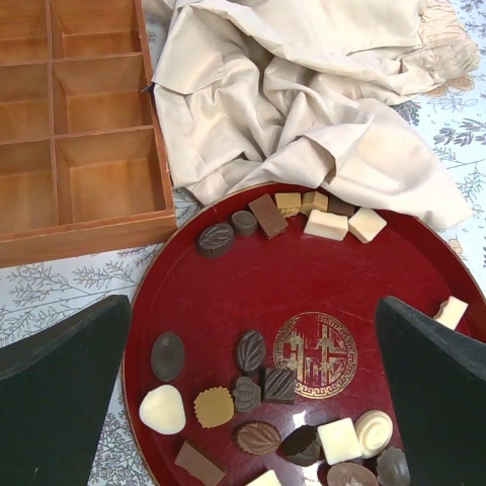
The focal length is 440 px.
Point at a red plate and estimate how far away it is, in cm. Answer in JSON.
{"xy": [297, 286], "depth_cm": 37.5}
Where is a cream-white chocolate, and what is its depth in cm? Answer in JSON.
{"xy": [375, 427], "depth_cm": 32.6}
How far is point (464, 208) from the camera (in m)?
0.409
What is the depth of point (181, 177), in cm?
37.5
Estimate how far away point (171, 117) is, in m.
0.374
